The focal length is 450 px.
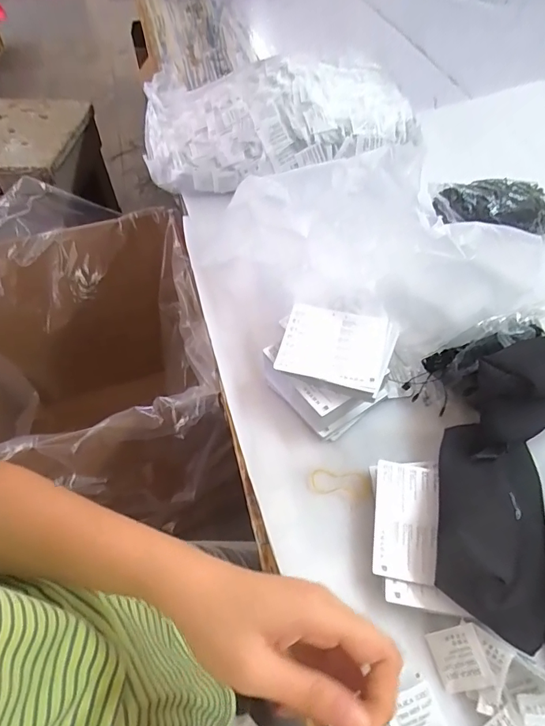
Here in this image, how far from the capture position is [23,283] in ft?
2.835

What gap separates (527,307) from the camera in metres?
0.475

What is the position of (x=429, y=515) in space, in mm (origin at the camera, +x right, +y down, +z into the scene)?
(135, 132, 388)

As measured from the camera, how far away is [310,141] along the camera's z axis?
669 millimetres

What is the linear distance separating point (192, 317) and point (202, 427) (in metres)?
0.199

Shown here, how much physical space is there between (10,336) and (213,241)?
82.2cm

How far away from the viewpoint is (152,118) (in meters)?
0.801

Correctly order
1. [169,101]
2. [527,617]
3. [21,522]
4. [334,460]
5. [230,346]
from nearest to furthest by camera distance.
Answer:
[21,522] < [527,617] < [334,460] < [230,346] < [169,101]

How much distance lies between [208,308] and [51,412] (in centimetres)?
102.0

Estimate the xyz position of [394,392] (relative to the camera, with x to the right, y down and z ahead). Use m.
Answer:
(0.132, 0.033, 0.493)

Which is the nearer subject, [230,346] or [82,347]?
[230,346]

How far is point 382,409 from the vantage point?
19.19 inches

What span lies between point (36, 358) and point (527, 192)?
1179 mm

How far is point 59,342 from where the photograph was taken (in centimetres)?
118.6

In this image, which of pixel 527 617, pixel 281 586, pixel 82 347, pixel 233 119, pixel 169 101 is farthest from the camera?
pixel 82 347

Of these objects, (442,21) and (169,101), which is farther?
(442,21)

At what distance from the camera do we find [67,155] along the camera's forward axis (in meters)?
1.440

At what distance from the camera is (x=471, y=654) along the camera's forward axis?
333 mm

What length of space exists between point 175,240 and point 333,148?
0.397 m

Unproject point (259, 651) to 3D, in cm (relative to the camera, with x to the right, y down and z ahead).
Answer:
(-0.6, 14.1, 21.6)

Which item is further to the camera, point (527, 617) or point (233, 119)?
point (233, 119)

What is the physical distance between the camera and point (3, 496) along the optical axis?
301 millimetres

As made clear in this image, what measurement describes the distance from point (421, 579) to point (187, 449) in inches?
18.18
